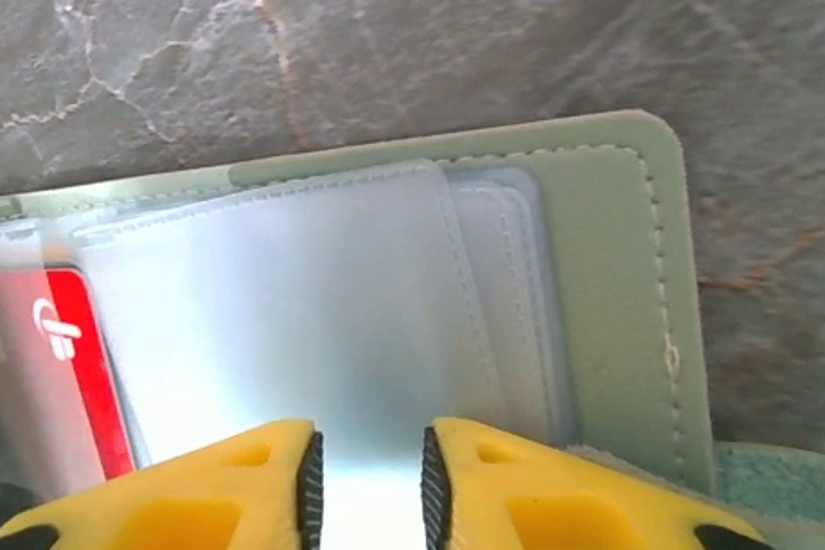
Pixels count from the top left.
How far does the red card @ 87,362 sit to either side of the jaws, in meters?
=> 0.047 meters left
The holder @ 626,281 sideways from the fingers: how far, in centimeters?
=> 2.9 centimeters right
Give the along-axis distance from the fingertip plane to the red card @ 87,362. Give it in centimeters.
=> 2.2 centimeters
